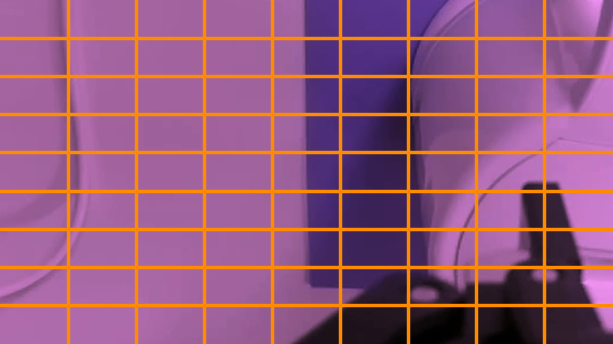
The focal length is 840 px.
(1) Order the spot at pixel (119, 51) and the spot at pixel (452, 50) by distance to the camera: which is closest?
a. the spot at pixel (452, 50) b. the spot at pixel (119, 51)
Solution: a
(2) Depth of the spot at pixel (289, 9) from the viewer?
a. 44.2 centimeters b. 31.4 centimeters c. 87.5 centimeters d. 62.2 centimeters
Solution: a
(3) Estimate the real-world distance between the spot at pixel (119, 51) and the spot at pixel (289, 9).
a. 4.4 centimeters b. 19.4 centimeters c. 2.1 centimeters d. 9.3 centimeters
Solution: d
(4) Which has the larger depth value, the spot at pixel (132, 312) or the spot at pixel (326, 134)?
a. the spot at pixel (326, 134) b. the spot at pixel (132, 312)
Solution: b
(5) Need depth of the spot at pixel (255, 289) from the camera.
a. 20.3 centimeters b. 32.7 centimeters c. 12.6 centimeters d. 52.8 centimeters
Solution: d
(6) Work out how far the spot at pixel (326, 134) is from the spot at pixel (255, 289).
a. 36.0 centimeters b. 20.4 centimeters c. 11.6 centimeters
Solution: c
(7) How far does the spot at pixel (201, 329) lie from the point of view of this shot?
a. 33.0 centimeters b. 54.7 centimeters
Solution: b
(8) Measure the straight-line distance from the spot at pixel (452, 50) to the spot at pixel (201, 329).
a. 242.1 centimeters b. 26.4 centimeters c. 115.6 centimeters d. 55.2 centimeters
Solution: b
